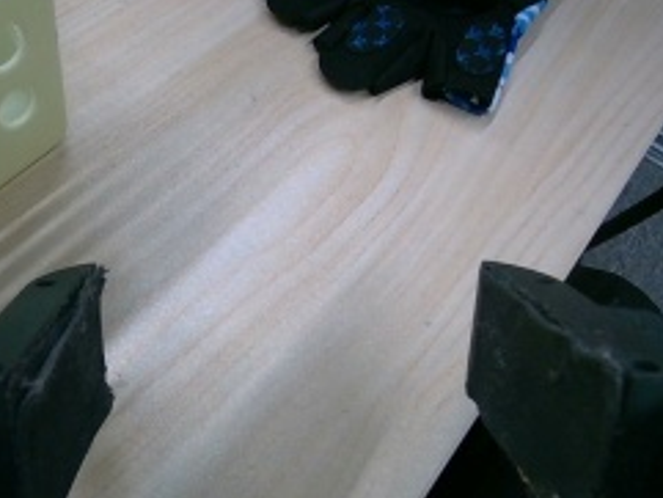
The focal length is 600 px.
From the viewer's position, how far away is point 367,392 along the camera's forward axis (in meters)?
0.126

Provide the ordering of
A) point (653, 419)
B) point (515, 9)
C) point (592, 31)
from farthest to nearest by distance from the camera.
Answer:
point (592, 31) > point (515, 9) > point (653, 419)

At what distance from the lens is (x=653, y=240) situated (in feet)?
3.423

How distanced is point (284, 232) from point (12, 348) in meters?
0.082

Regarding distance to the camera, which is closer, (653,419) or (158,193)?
(653,419)

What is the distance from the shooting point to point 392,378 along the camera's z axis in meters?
0.129

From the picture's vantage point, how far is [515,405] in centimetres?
8.6

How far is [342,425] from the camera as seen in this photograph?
0.121 metres

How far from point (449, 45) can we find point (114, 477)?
5.61 inches

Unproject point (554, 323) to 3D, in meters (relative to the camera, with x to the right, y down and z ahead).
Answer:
(0.027, 0.009, 0.079)

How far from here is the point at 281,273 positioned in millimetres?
135

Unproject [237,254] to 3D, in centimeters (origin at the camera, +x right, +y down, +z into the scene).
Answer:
(-2.2, 0.1, 13.5)

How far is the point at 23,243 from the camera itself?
0.122 meters

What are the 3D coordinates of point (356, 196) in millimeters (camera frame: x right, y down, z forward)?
(6, -13, 151)

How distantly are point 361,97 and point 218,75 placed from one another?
0.131 ft

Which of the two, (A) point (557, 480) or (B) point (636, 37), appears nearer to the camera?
(A) point (557, 480)

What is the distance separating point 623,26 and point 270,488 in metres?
0.191

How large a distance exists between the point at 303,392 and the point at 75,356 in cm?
5.6

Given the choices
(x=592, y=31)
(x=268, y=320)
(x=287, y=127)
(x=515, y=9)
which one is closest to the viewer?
(x=268, y=320)

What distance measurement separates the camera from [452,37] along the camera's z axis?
0.582 ft

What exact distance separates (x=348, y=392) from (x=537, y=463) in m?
0.049

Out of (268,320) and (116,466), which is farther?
(268,320)

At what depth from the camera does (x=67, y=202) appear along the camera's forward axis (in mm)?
130
